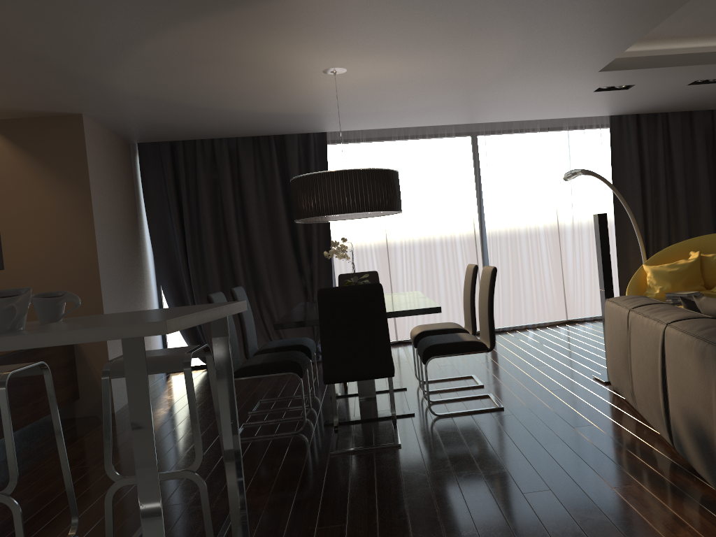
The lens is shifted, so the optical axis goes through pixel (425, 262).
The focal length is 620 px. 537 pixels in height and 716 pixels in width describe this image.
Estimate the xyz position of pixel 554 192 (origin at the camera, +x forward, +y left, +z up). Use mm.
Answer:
(7751, -1629, 879)

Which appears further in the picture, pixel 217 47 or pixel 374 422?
pixel 374 422

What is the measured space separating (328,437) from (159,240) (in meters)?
3.91

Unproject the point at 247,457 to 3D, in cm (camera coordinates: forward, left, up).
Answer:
(364, 105, -115)

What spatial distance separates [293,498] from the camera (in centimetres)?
295

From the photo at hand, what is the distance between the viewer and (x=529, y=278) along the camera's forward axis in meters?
7.67

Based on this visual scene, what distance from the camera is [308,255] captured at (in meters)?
7.05

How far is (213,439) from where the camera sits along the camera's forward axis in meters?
4.09

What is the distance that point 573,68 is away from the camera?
5.09m

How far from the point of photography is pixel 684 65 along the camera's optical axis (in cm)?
536

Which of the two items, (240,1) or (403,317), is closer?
(240,1)

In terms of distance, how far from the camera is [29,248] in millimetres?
5054

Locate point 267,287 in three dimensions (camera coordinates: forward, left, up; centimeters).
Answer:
(687, 177, -28)

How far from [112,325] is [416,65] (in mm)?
3378

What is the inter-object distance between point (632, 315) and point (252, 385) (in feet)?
12.0

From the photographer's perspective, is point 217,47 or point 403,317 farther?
point 403,317

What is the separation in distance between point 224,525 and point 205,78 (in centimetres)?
312

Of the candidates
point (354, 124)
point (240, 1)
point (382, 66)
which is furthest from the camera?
point (354, 124)

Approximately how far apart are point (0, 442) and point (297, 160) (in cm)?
395

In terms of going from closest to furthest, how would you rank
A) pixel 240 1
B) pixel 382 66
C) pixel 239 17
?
1. pixel 240 1
2. pixel 239 17
3. pixel 382 66

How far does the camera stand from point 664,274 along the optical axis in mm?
6102

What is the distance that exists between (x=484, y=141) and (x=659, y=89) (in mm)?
2132

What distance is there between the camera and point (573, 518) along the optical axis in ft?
8.11
